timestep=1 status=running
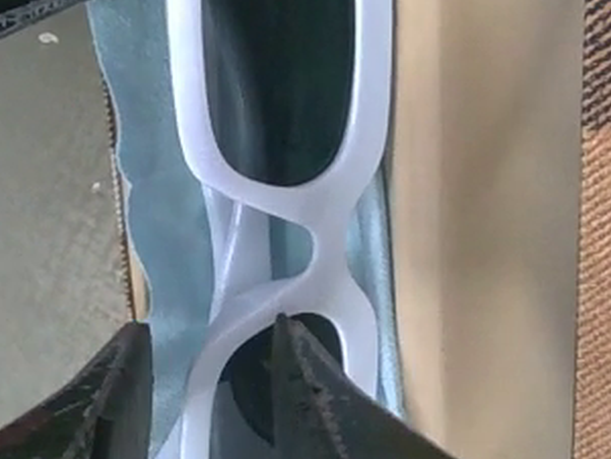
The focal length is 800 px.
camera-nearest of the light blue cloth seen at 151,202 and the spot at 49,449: spot at 49,449
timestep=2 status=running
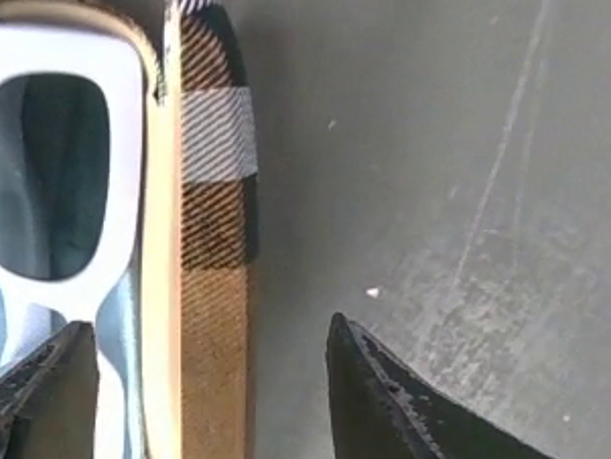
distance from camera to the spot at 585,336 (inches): 9
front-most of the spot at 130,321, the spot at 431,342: spot at 130,321
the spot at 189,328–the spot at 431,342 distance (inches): 4
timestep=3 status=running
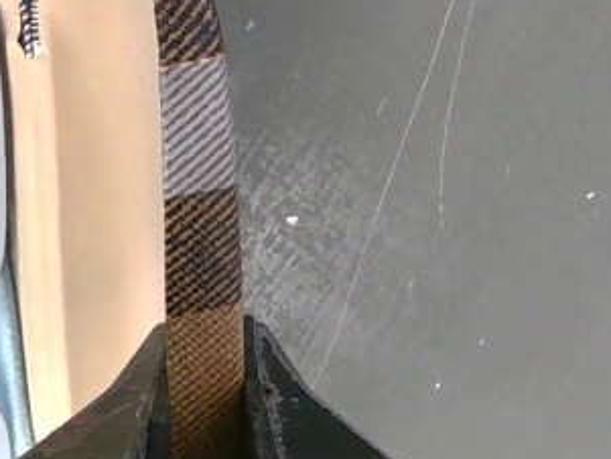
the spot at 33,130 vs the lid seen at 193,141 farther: spot at 33,130
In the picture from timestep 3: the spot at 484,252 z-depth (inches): 8
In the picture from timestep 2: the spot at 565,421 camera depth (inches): 9
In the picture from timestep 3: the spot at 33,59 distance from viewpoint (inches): 5
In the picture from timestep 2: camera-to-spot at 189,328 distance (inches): 6
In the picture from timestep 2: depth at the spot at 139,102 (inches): 7
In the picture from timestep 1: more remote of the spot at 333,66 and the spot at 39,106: spot at 39,106
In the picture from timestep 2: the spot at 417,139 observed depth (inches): 8
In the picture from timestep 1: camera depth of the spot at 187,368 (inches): 6
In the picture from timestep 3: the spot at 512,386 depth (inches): 9
